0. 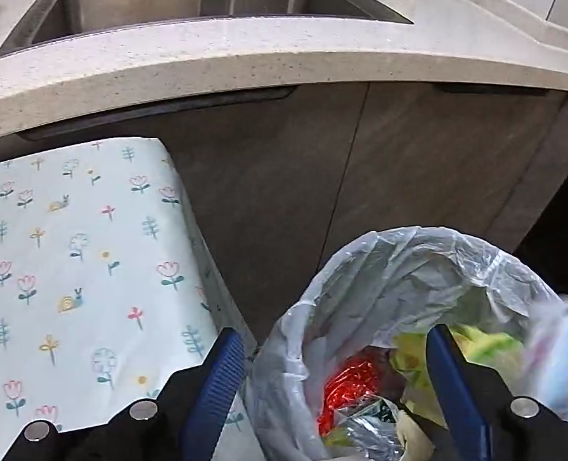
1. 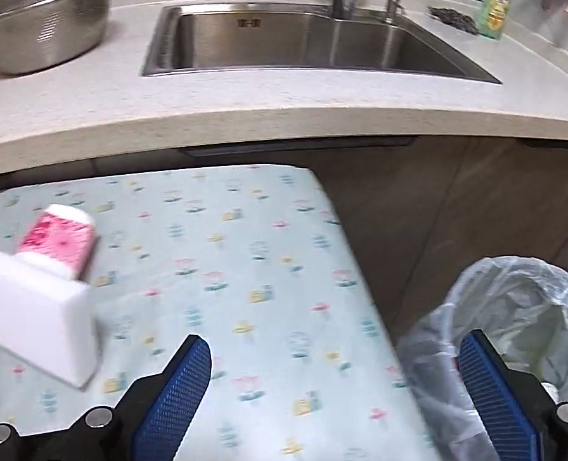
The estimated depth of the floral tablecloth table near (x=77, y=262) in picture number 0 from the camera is two hundred fifty-one millimetres.
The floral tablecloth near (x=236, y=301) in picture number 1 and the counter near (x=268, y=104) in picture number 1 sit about two hundred seventeen millimetres from each other.
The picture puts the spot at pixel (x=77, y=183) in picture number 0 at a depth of three hundred three millimetres.
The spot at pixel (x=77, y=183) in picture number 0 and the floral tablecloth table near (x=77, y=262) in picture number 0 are eighty-seven millimetres apart.
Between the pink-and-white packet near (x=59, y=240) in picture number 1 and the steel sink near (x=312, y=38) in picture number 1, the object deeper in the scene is the steel sink.
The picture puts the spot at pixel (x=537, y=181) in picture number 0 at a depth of seven hundred fifty-one millimetres.
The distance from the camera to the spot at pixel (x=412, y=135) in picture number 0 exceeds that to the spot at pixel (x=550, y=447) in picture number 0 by four hundred eighty-eight millimetres.
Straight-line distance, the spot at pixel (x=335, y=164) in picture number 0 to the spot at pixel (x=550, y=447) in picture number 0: four hundred ninety-six millimetres.
